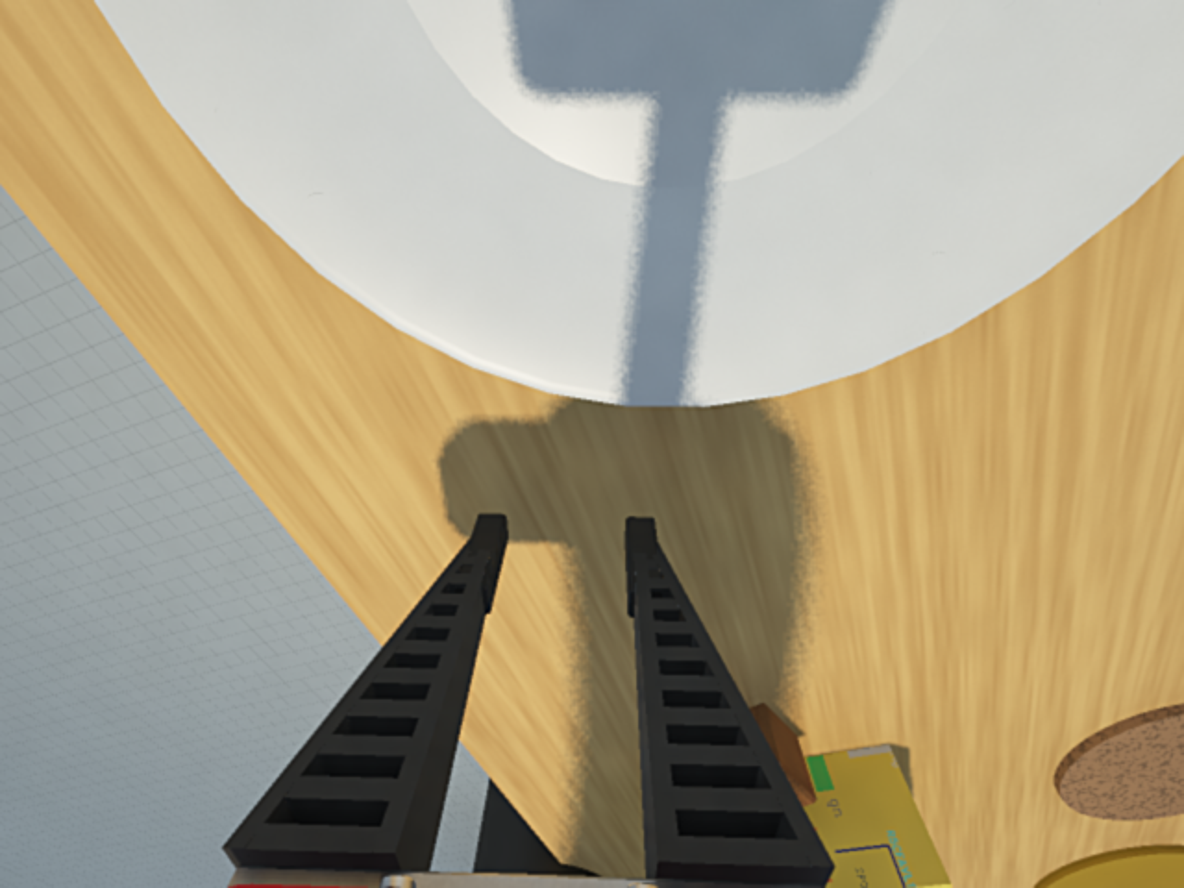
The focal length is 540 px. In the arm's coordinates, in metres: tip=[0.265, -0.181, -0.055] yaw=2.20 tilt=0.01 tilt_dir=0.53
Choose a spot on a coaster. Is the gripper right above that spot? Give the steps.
Coaster: pixel (1127, 768)
Going straight down, the gripper lands at: (568, 508)
Error right in the image ≈ 0.242 m
Error up in the image ≈ -0.133 m
Image right, in the arm's axes = (cos(yaw), sin(yaw)) = (cos(2.20), sin(2.20)) = (-0.589, 0.808)
Image up, in the arm's axes = (-sin(yaw), cos(yaw)) = (-0.808, -0.589)
Move = error right × image right + error up × image up = 0.242 × (-0.589, 0.808) + (-0.133) × (-0.808, -0.589) = (-0.035, 0.274) m
Goal = tip + move = (0.265, -0.181) + (-0.035, 0.274) = (0.230, 0.093) m
Distance to move = √((-0.035)² + 0.274²) = 0.276 m
Lined up (within 0.02 m)? 0.276 ≥ 0.02, so no
